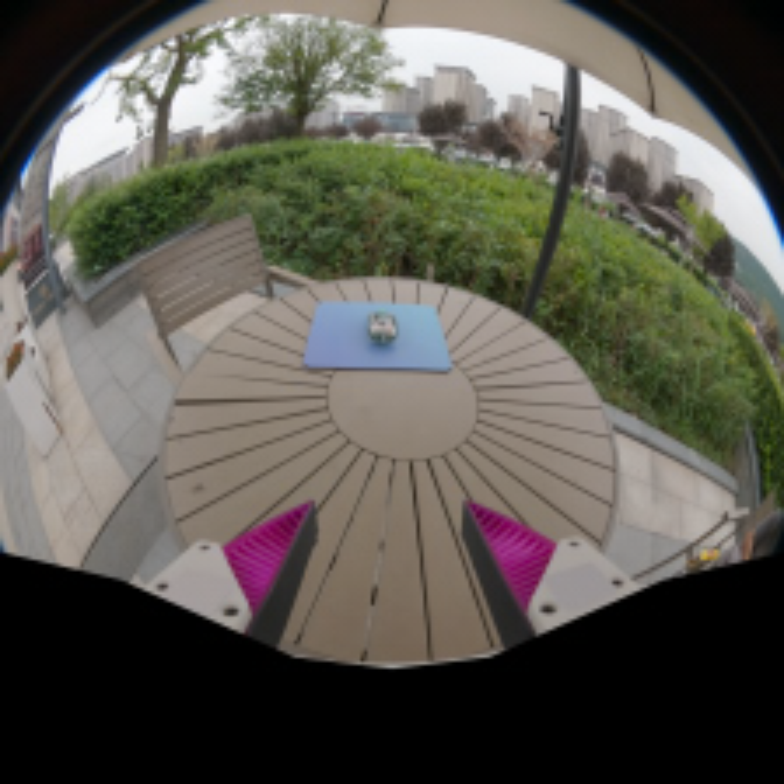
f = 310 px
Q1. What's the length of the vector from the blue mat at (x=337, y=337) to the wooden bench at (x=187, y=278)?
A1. The blue mat at (x=337, y=337) and the wooden bench at (x=187, y=278) sit about 69.5 centimeters from each other.

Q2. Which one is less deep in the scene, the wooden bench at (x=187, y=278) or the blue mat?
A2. Of the wooden bench at (x=187, y=278) and the blue mat, the camera is closer to the blue mat.

